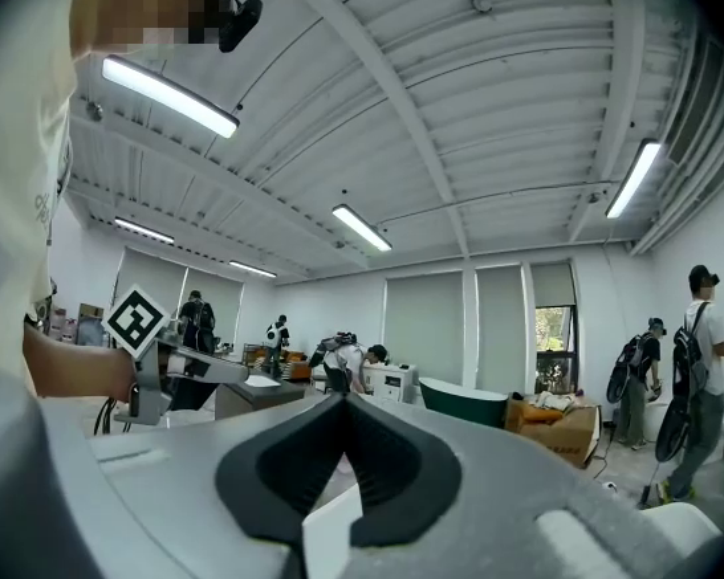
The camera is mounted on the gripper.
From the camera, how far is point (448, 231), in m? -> About 2.757 metres.
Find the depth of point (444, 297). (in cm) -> Maybe 330.6 centimetres.
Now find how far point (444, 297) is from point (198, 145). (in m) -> Looks like 3.860 metres.
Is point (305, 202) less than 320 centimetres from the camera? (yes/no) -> Yes
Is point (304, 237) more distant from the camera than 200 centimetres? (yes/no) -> Yes
